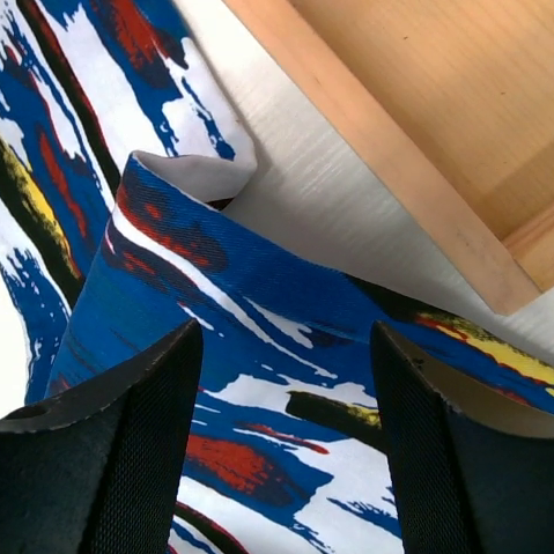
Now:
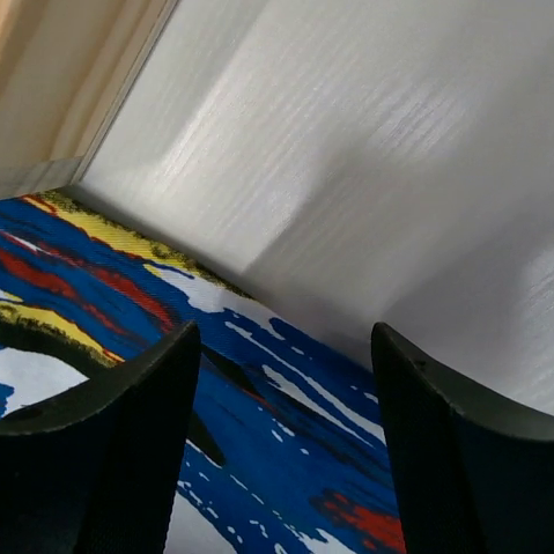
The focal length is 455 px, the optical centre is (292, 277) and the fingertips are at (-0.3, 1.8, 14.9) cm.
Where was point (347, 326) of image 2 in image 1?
out of view
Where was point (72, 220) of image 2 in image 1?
[481, 346]
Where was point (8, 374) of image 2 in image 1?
[337, 462]
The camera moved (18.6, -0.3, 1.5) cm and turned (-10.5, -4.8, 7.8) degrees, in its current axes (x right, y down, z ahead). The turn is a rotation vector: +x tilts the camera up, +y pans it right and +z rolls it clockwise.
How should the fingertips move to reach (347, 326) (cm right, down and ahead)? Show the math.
In image 1: out of view, so can't triangulate
Depth ≈ 15.2 cm
Right of the camera = (x − centre x) × depth / focal length = (347 − 292) × 15.2 / 455 = 1.8 cm
Down from the camera = (y − centre y) × depth / focal length = (326 − 277) × 15.2 / 455 = 1.6 cm
From the fingertips = (right, down, depth) − fingertips = (1.8, 1.6, 15.2) − (-0.3, 1.8, 14.9) = (2.1, -0.2, 0.3) cm
Would the fingertips close on that exact spot? maybe
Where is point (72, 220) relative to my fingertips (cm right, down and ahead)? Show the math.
In image 1: (481, 346)
Lens distortion: small
Without the rotation = (481, 346) rotated by (10.5, 4.8, -7.8) degrees = (528, 234)
Shift in x = 528 − 72 = 456 px
Pixels from centre = 528 − 292 = 236 px
Depth = (focal length × move right − pixels from centre × move ahead) / shift = (455 × 18.6 − 236 × 1.5) / 456 = (8463 − 354) / 456 = 8109 / 456 = 17.8 cm
Right of the camera = (x − centre x) × depth / focal length = (72 − 292) × 17.8 / 455 = -8.6 cm
Down from the camera = (y − centre y) × depth / focal length = (220 − 277) × 17.8 / 455 = -2.2 cm
From the fingertips = (right, down, depth) − fingertips = (-8.6, -2.2, 17.8) − (-0.3, 1.8, 14.9) = (-8.3, -4.0, 2.9) cm
Would the fingertips close on that exact spot? no
